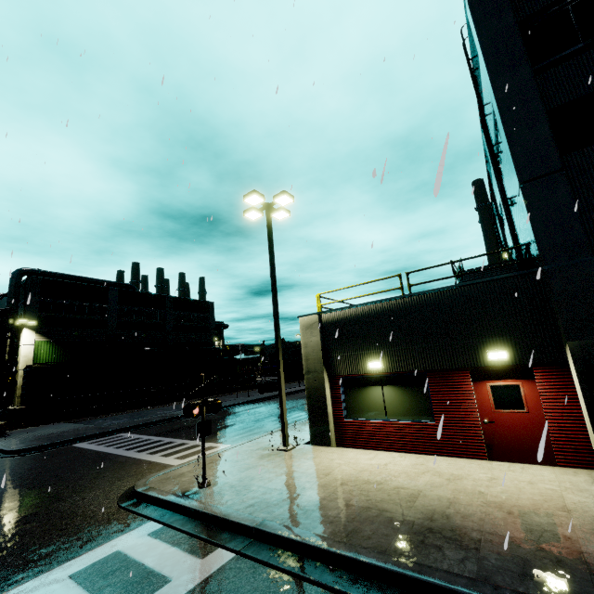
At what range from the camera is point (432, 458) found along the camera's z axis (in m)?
8.68

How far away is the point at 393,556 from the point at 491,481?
3780 mm

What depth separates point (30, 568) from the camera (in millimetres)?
5582

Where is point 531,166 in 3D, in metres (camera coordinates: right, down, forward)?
(6.57, -3.66, 8.33)

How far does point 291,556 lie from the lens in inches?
202

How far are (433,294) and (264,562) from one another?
814cm

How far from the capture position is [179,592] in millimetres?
4609

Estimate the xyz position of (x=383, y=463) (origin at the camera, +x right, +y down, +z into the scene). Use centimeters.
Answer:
(251, 482, 859)

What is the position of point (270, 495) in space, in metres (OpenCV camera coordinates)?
(-0.64, 4.79, 7.18)

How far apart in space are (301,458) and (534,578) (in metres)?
6.70

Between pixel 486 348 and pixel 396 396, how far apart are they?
3146 mm

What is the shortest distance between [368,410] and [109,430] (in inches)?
673

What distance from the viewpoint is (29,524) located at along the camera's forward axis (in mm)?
7375

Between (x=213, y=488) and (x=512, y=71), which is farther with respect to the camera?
(x=512, y=71)

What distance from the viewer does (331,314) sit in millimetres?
11633

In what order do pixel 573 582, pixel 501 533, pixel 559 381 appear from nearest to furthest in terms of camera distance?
1. pixel 573 582
2. pixel 501 533
3. pixel 559 381

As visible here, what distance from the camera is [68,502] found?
855 cm

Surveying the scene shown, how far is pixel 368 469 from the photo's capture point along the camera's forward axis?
827 centimetres

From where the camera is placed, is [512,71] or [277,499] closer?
[277,499]

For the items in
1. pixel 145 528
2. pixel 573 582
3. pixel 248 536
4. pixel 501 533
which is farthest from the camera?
pixel 145 528

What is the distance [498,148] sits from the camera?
1443 centimetres

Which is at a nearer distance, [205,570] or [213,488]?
[205,570]

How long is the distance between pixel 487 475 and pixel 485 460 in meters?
1.10
